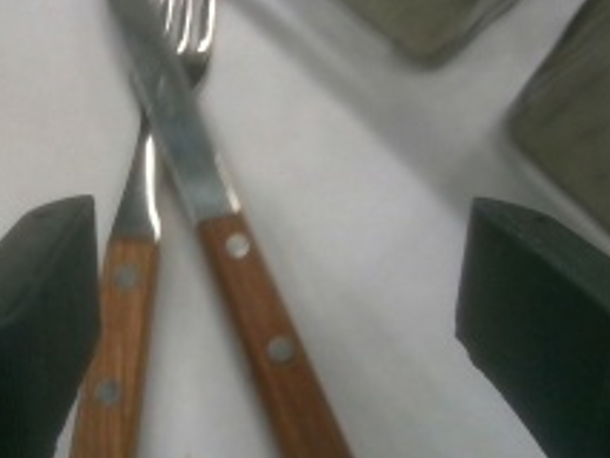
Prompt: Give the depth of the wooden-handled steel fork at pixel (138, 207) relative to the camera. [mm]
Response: ~157 mm.

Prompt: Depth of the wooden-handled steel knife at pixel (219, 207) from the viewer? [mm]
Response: ~159 mm.

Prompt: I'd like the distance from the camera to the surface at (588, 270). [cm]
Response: ~8.1 cm.

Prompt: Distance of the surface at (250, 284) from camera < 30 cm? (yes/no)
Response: Yes.

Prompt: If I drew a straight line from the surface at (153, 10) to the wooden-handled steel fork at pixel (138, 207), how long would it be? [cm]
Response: ~6.8 cm.

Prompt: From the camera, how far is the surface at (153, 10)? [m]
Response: ~0.184 m.

